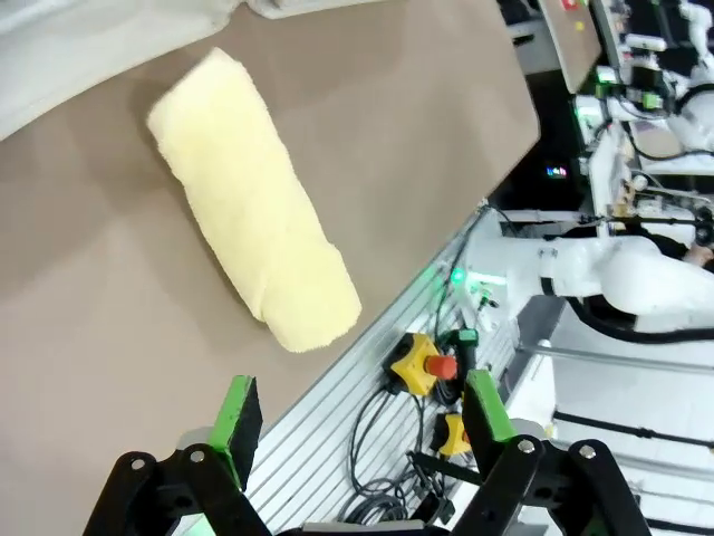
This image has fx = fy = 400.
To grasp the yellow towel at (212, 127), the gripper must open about 7.6 centimetres.
